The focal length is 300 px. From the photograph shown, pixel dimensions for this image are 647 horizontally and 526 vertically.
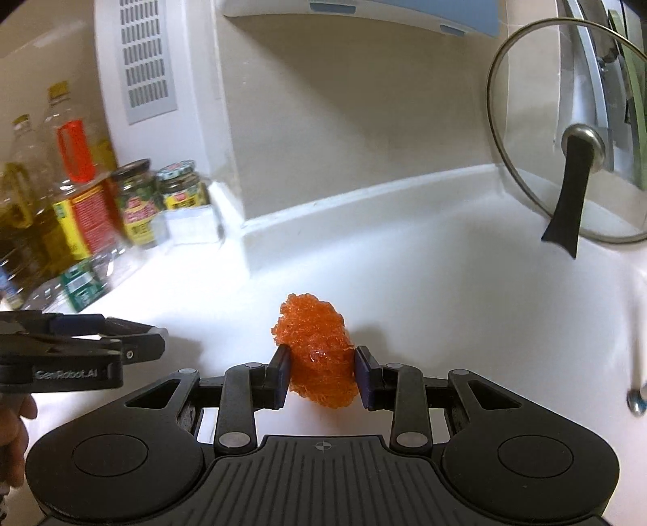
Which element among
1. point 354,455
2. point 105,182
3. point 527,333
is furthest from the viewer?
point 105,182

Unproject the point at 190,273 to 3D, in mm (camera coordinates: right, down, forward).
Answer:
(-145, -5, 331)

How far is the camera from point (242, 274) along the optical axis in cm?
31.7

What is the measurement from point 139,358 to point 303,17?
0.312 meters

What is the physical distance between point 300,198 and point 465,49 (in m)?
0.317

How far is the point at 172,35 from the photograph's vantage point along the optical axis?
0.303 meters

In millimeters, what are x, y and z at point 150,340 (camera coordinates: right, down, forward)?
(-113, 42, 182)

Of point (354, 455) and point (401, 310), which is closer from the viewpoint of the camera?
point (354, 455)

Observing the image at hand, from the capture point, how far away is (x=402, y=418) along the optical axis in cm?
6.4

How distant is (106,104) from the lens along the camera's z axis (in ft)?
1.029

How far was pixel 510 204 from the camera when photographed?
1.353 feet

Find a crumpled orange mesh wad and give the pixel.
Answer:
(316, 352)

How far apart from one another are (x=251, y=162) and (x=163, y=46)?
0.292 m

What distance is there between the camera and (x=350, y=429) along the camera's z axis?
6.81 inches

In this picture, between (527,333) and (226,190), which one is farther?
(226,190)

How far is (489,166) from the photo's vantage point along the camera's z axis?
41.4 cm

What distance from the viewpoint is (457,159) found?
37.8 cm

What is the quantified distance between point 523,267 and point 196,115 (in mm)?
491
